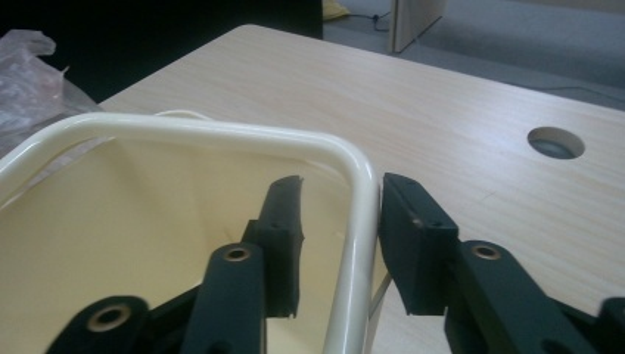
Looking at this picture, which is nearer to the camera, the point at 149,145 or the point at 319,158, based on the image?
the point at 319,158

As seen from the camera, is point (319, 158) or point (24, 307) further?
point (24, 307)

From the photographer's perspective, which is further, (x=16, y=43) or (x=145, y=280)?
(x=16, y=43)

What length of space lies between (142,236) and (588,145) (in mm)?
406

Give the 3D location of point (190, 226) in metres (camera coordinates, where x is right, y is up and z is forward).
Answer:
(-0.079, -0.032, 0.209)

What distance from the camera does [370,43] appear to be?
1.851 meters

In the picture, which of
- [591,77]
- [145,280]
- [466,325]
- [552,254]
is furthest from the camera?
[591,77]

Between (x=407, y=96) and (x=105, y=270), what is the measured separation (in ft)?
1.182

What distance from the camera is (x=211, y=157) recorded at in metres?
0.172

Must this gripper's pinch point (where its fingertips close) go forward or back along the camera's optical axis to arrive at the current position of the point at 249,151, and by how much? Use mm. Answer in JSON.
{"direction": "forward", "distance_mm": 25}

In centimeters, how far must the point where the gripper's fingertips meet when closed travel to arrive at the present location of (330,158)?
1.5

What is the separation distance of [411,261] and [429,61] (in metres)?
1.831

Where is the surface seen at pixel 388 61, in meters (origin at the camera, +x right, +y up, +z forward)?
(0.112, 0.169, 0.468)

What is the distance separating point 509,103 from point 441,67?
1.421 m

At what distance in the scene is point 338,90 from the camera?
0.428 meters

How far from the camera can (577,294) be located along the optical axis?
0.225m

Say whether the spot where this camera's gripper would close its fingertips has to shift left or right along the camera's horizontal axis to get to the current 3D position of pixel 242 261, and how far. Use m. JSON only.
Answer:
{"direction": "left", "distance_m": 0.023}

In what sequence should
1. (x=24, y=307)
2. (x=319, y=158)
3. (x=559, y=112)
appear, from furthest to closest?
(x=559, y=112), (x=24, y=307), (x=319, y=158)

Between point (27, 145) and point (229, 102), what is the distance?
0.315 m

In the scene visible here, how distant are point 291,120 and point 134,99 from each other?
25.2 cm

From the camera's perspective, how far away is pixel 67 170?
0.157m

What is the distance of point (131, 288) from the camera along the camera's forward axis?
19.9 centimetres

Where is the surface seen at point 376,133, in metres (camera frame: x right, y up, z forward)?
(0.073, 0.049, 0.362)

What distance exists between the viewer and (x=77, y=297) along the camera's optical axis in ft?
0.574

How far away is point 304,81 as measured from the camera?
17.77 inches

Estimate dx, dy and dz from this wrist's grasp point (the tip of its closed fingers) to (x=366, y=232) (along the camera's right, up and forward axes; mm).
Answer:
(6, -9, -23)

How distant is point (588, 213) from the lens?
0.876ft
